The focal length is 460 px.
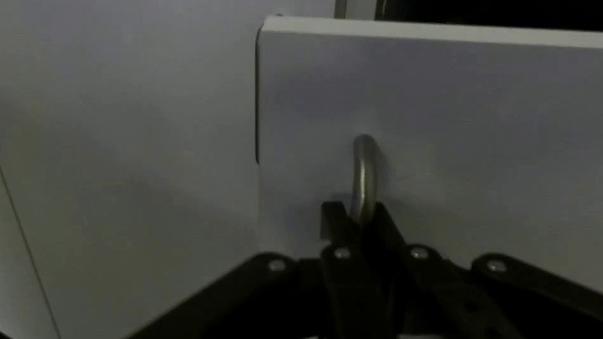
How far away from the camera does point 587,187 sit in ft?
0.584

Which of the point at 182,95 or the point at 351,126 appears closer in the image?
the point at 351,126

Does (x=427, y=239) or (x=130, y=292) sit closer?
(x=427, y=239)

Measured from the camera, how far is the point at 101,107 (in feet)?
1.475

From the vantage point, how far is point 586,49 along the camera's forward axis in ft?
0.512

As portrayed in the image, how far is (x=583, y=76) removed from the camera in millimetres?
160

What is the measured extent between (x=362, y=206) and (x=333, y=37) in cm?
6.1

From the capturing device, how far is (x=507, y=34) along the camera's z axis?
0.541ft

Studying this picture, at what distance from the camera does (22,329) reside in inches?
33.30

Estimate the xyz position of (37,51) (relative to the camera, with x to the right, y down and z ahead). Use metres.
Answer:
(-0.263, -0.118, 0.446)

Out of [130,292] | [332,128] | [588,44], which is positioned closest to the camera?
[588,44]

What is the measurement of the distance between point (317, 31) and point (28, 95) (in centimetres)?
44.0

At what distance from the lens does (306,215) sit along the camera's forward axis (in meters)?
0.210

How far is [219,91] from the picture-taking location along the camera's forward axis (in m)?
0.381

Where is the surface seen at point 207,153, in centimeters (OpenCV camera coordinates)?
(-8.7, -1.5, 42.2)

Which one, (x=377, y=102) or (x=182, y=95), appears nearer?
(x=377, y=102)

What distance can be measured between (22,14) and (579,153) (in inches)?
18.45

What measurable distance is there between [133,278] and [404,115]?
515mm

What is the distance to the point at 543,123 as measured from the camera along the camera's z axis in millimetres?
170

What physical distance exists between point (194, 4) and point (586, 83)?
273 millimetres

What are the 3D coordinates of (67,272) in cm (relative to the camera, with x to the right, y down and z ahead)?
(-34.5, 15.1, 65.8)

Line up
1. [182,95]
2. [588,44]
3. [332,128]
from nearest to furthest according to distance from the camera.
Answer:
1. [588,44]
2. [332,128]
3. [182,95]

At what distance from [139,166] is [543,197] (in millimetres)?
389
